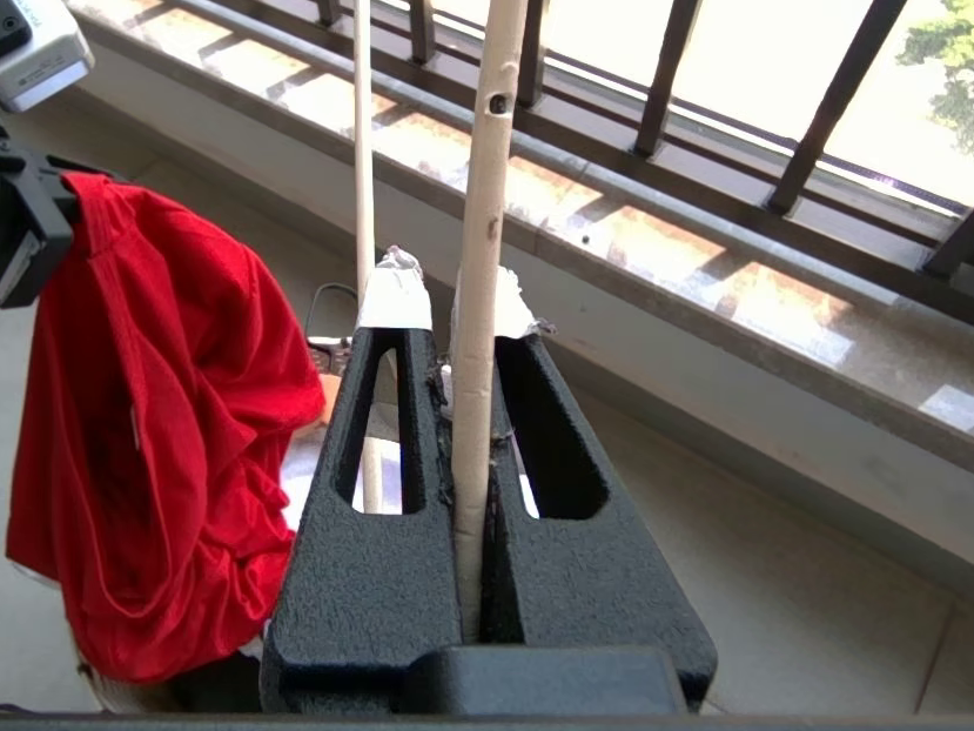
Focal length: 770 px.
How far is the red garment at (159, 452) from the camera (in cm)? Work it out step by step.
Physical span ≈ 28.7 cm
Edge pixels: (109, 676), (210, 224)
Span in the image = √((210 - 109)² + (676 - 224)²) = 463 px
Depth = focal length · physical span / span in the image = 770 · 28.7 / 463 = 47.7 cm
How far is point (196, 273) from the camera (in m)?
0.456
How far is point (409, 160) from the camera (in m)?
0.813
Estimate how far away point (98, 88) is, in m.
1.188
